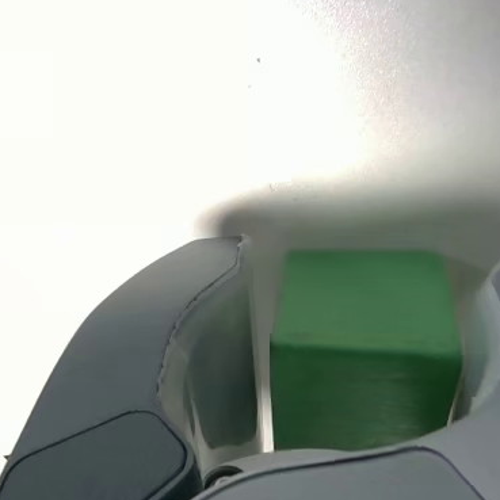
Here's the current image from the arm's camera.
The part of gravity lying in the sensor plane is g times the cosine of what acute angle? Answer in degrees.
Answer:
56 deg
